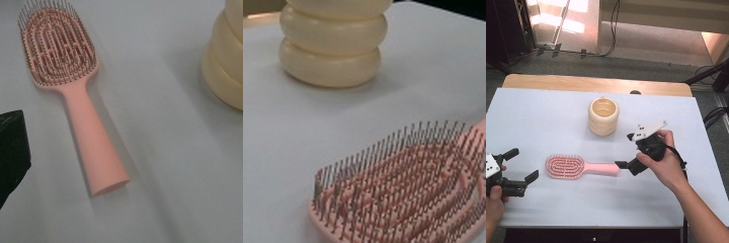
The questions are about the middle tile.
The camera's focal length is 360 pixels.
### Give the depth of the brush near (407, 203) relative to the camera. In meters, please. Tell me briefly.
0.206 metres or so.

### Depth of the point at (484, 127) from the viewer? In meters, please. Tell me briefly.
Approximately 0.274 metres.

### How much farther from the camera is the cup near (337, 23) than the point at (337, 210)? In meters, please. Tell me briefly.
0.120 metres.

### Looking at this photo, would you say the point at (273, 162) is nearer to the camera than the point at (453, 45)? (yes/no)
Yes

### How far back from the lens is the point at (428, 164)? In meters, please. Answer in a sentence.
Its depth is about 0.239 metres.

### Find the distance between the cup near (337, 23) and the point at (460, 178). In meters, please. Tell me briefly.
Just about 0.164 metres.

